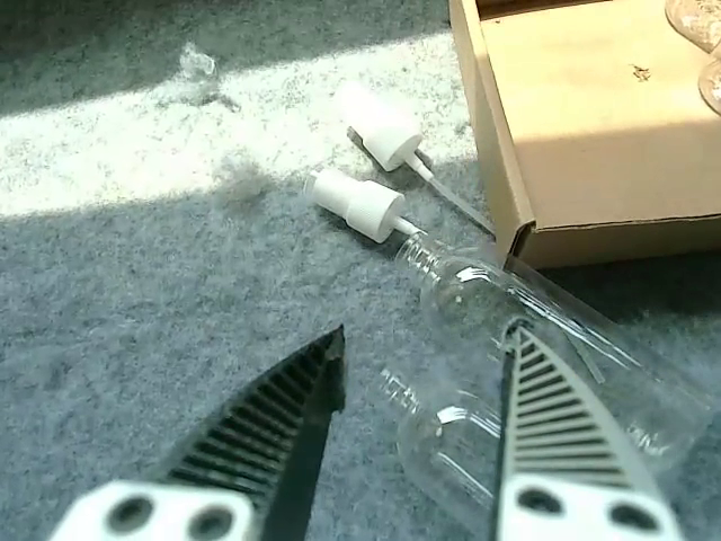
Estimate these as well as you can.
**Point (427,163) and point (465,463): which one is nearer to the camera?
[A] point (427,163) [B] point (465,463)**
B

**I'm trying to tell which is farther from the camera, point (38,525) or point (412,73).
[A] point (412,73) [B] point (38,525)**
A

**Can you tell if point (462,70) is more than 0.1 m away from the camera?
[A] Yes [B] No**
A

**How far is point (639,30) from point (462,70)?
[A] 0.046 m [B] 0.167 m [C] 0.024 m [D] 0.088 m**
D

**does point (99,331) sit further than 0.5 m away from the lens
[A] Yes [B] No**
B

**how far away is point (639,30) from the camera in this shot
[A] 0.247 m [B] 0.544 m [C] 1.197 m**
A

